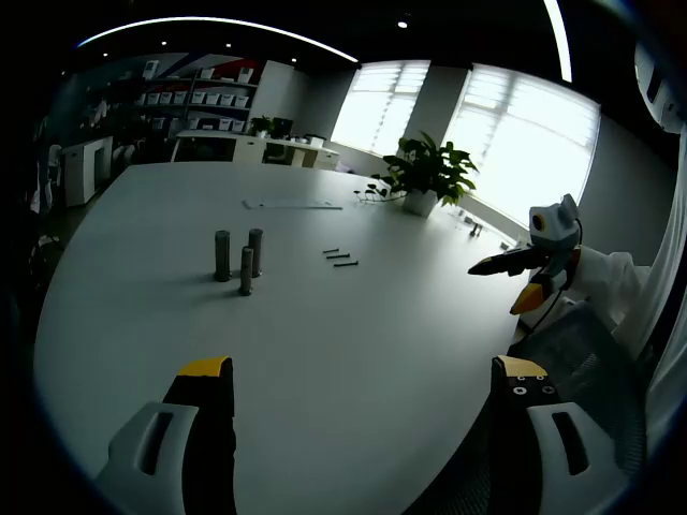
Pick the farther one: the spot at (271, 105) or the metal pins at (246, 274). The spot at (271, 105)
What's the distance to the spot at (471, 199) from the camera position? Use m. ~2.29 m
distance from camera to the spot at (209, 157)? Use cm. ~357 cm
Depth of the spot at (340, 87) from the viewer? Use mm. ~3675 mm
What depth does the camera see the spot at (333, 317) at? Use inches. ~11 in
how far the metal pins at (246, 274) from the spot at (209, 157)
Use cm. ~492 cm
